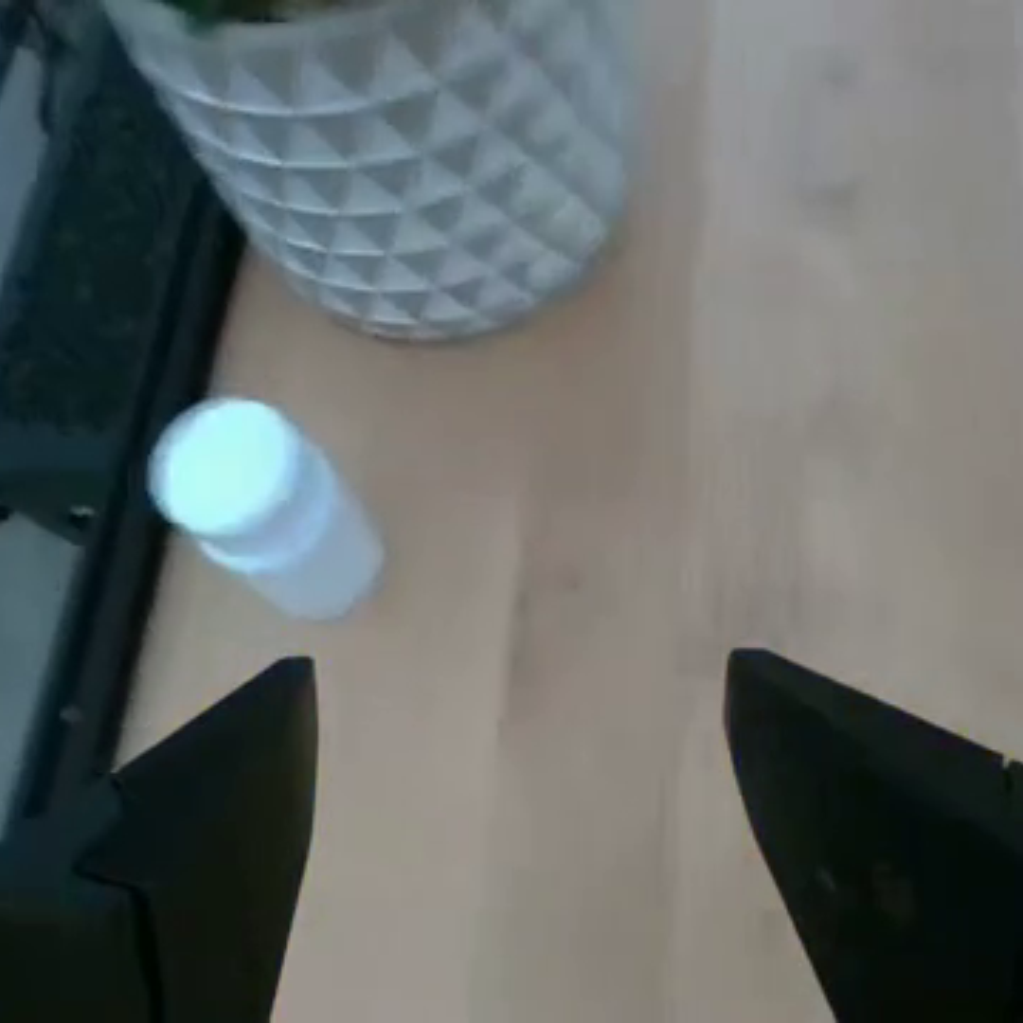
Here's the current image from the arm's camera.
> To move the white pill bottle @ (248, 487) away from the middle of the image, do I slide it left or right?
Left
> If this photo were rotated 360 degrees, which side would the white pill bottle @ (248, 487) be on, right or left?
Left
